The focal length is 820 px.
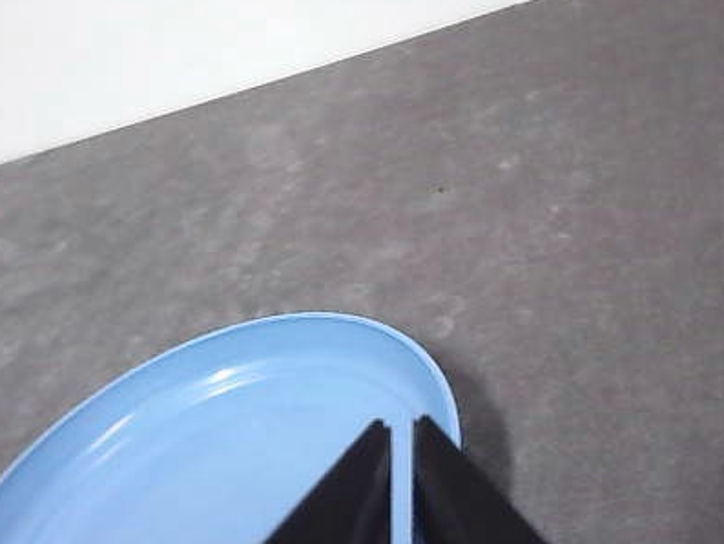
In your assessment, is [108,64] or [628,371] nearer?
[628,371]

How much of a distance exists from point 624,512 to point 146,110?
65.2cm

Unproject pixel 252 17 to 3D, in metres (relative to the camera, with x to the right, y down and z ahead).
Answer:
(-0.096, -0.225, 0.724)

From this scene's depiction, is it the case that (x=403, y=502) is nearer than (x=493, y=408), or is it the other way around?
(x=403, y=502)

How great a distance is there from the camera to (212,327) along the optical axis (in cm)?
43.5

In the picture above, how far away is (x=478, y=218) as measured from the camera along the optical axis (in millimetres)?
424

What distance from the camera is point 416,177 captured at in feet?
1.602

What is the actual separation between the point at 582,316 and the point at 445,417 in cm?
8.9

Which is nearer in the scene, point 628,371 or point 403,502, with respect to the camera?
point 403,502

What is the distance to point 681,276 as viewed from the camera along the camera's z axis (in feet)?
1.076

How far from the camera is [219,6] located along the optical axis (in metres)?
0.722

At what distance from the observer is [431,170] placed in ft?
1.612

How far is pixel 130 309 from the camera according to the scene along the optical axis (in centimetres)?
48.4

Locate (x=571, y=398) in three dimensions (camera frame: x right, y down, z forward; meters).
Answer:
(0.076, 0.046, 0.296)

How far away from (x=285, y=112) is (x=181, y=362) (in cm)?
34.9

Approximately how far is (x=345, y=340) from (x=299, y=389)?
29mm

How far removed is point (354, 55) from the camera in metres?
0.733

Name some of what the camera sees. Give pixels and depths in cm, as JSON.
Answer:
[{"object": "blue plate", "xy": [163, 517], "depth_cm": 31.9}]
